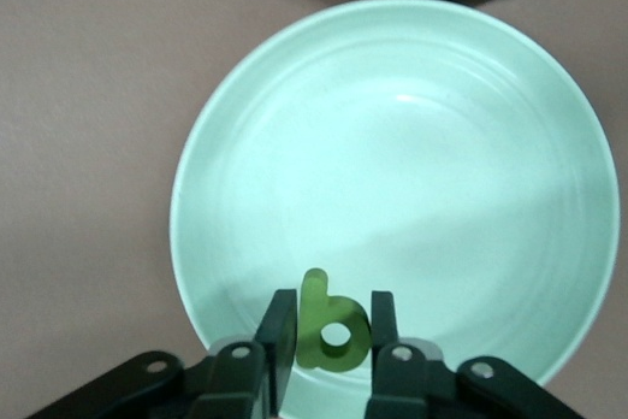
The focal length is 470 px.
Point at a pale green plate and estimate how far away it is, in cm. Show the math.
Position in the image: (400, 145)
Endpoints: (181, 157), (617, 205)
Span in the image = sqrt((617 - 181)**2 + (205 - 157)**2) = 439 px
Real span ~ 18.4 cm
Distance = focal length * real span / span in the image = 470 * 18.4 / 439 = 19.7 cm
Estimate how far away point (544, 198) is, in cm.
21.9
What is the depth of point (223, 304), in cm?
20.6
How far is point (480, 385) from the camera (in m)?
0.104
